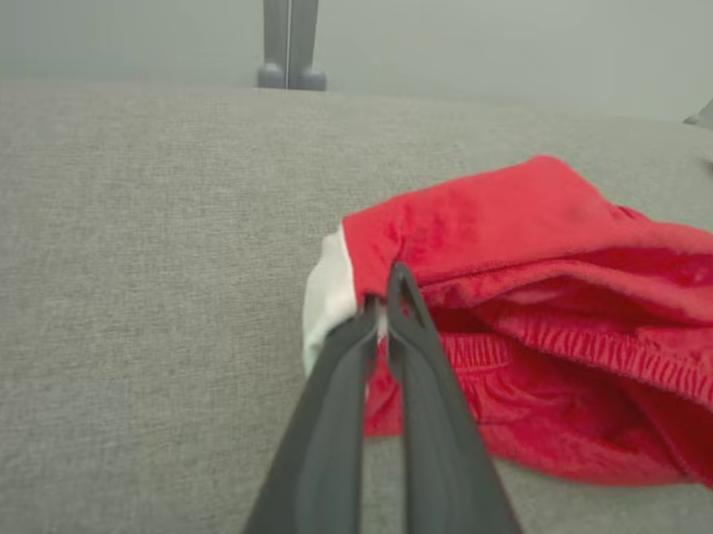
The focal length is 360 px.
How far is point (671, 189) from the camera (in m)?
0.317
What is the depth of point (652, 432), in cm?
14.5
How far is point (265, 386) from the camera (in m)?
0.145
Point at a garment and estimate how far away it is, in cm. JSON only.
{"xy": [666, 383], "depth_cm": 11.9}
